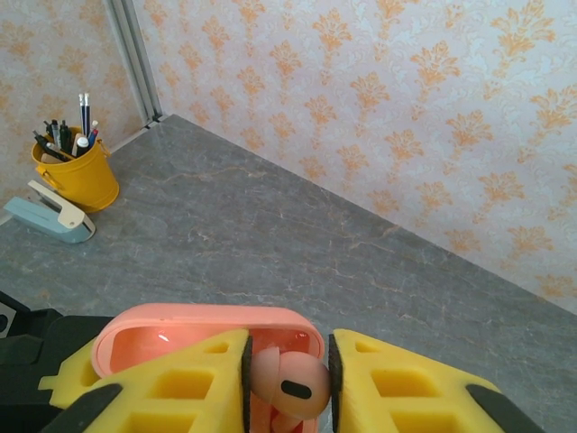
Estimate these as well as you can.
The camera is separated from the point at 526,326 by 518 millimetres.
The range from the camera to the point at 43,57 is 599 millimetres.
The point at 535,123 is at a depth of 402 millimetres.
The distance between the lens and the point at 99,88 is 710 millimetres.
